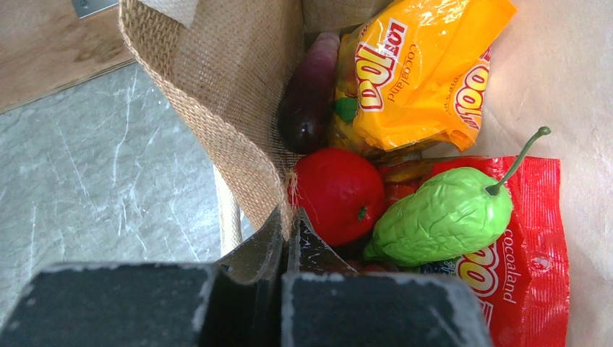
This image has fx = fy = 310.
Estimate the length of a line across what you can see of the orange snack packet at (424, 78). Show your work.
Physical span: about 11.4 cm
Edges: (337, 78), (487, 78)
Span in pixels = 487 - 337 = 150 px
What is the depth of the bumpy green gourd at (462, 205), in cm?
14.8
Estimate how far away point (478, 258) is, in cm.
19.2
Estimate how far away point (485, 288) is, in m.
0.187
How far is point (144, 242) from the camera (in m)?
0.340
